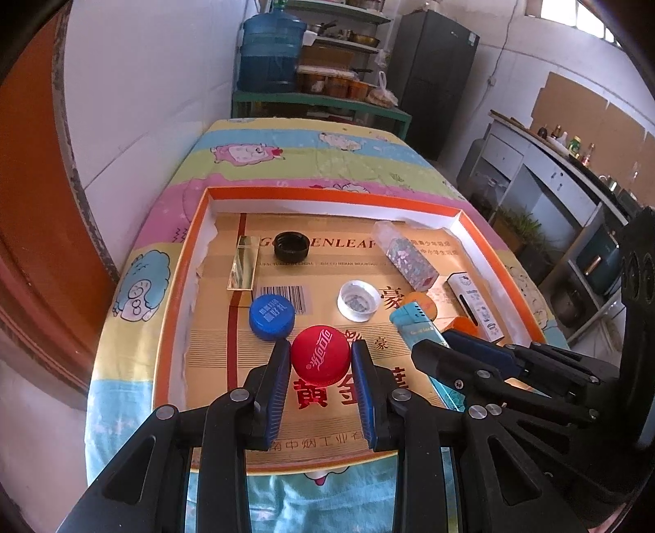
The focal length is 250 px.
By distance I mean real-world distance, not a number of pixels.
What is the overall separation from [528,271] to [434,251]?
1194mm

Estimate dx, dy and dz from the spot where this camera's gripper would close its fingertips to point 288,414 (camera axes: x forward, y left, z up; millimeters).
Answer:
(2, 20, -43)

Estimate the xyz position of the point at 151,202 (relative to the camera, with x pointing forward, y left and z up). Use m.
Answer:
(0.261, 0.223, 0.101)

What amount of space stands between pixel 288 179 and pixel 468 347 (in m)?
0.285

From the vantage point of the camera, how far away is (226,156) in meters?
0.344

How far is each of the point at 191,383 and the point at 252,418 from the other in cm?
8.4

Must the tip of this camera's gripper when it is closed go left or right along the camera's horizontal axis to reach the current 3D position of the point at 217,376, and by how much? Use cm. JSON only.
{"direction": "left", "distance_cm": 6.5}

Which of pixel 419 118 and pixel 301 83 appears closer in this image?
pixel 301 83

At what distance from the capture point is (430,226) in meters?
0.289

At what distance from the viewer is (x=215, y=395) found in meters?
0.129

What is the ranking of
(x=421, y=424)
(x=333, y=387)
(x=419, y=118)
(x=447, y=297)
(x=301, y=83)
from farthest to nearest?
(x=419, y=118) > (x=301, y=83) > (x=447, y=297) > (x=333, y=387) > (x=421, y=424)

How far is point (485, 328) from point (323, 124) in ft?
1.946

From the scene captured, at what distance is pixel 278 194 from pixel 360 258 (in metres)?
0.101

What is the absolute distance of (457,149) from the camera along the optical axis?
1907 mm

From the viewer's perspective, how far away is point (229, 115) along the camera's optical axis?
79.4cm

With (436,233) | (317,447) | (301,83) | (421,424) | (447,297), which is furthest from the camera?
(301,83)

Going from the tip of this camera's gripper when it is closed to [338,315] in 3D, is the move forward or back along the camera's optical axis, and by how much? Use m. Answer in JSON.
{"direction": "forward", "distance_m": 0.050}

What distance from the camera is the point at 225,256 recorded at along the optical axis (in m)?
0.199

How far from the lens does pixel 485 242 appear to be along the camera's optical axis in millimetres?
244

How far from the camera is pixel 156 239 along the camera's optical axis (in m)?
0.205

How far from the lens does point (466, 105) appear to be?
1.639m

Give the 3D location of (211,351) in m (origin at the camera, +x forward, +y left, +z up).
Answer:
(0.146, 0.071, -0.045)

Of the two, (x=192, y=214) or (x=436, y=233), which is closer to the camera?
(x=192, y=214)

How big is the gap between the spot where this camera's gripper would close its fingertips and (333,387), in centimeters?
3.7

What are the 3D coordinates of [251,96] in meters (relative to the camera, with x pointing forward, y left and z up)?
(0.806, 0.296, 0.753)

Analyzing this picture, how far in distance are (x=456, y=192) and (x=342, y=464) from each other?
47.7 centimetres

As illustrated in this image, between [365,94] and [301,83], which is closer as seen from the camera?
[301,83]
